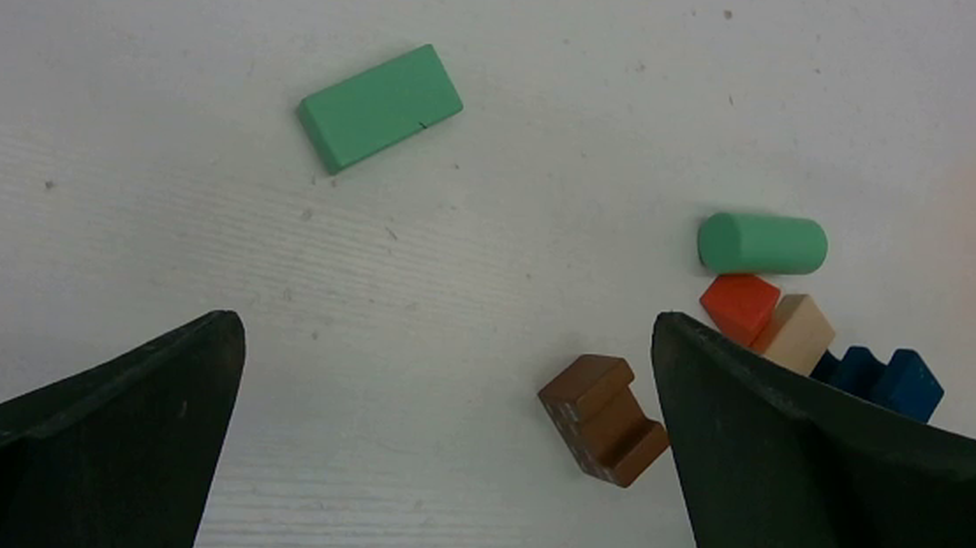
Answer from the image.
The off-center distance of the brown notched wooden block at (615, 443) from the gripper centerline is 6.4 cm to the right.
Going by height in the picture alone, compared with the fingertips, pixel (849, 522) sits lower.
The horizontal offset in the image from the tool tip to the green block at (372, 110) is 3.2 cm to the left.
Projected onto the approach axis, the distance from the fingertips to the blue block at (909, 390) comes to 8.0 cm.
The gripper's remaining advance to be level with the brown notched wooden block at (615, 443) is 4.7 cm.
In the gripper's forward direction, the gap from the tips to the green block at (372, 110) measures 13.3 cm.
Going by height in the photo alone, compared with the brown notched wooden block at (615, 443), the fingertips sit higher.
